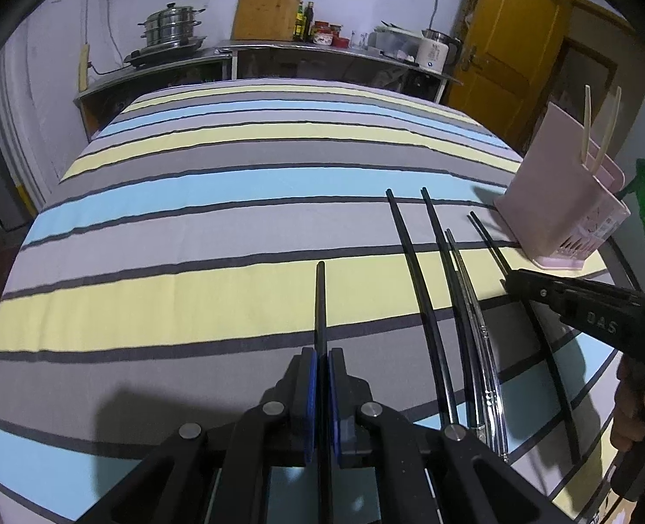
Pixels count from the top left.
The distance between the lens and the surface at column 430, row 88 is 120cm.
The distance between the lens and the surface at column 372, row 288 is 16cm.
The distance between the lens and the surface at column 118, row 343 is 11cm.
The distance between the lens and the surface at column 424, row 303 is 15cm.
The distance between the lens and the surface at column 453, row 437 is 6cm.
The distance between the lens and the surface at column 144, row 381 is 10cm.
